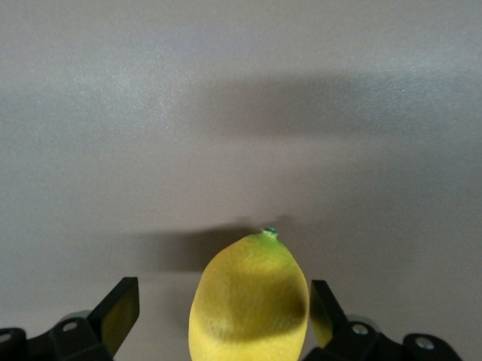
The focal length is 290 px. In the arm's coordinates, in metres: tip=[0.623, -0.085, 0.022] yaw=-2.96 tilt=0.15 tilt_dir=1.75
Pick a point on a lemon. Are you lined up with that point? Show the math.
Lemon: pixel (248, 300)
Where the gripper would land: (225, 293)
Error right in the image ≈ 0.013 m
Error up in the image ≈ 0.017 m (measured in the arm's xy plane; from this camera angle, the point appears below the landing spot)
Image right, in the arm's axes = (cos(yaw), sin(yaw)) = (cos(-2.96), sin(-2.96)) = (-0.984, -0.181)
Image up, in the arm's axes = (-sin(yaw), cos(yaw)) = (0.181, -0.984)
Move = error right * image right + error up * image up = 0.013 * (-0.984, -0.181) + 0.017 * (0.181, -0.984) = (-0.010, -0.019) m
Goal = tip + move = (0.623, -0.085) + (-0.010, -0.019) = (0.613, -0.104) m
Distance to move = sqrt((-0.010)^2 + (-0.019)^2) = 0.021 m
Lined up (within 0.02 m)? 0.021 >= 0.02, so no
